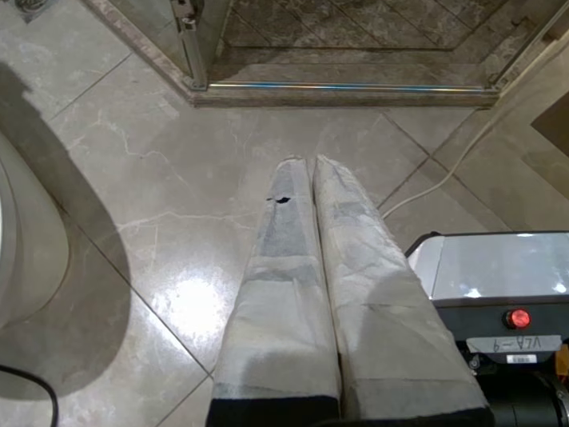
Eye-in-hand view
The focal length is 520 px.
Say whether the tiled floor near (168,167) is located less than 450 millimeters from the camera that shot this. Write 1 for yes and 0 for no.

0

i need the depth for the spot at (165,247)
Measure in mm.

about 1010 millimeters

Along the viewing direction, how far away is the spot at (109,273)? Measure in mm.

about 994 millimeters

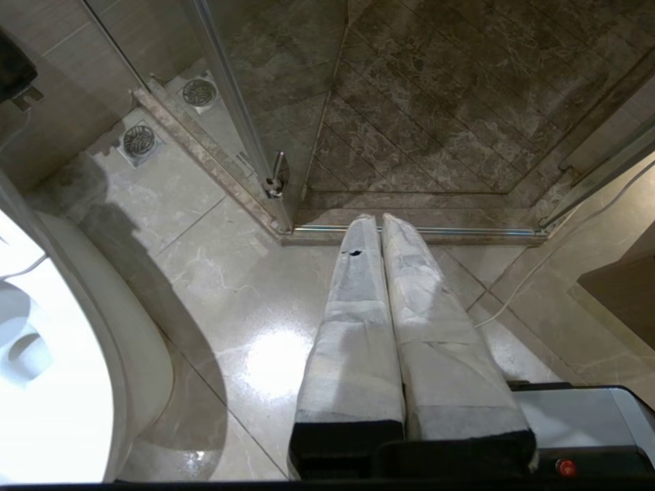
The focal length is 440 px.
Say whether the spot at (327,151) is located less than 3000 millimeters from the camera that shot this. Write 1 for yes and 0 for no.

1

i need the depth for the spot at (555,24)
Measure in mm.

about 1209 millimeters

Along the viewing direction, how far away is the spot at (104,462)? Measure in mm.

about 570 millimeters

